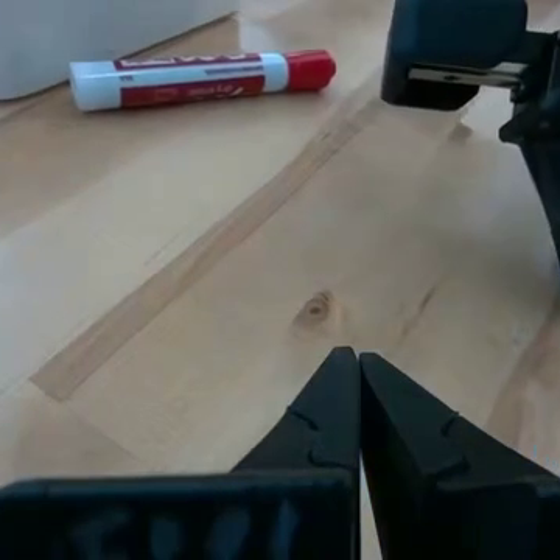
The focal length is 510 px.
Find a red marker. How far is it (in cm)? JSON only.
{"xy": [120, 84], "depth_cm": 19.8}
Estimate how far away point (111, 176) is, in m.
0.180
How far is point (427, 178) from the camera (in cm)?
22.0
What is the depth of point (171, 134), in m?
0.204
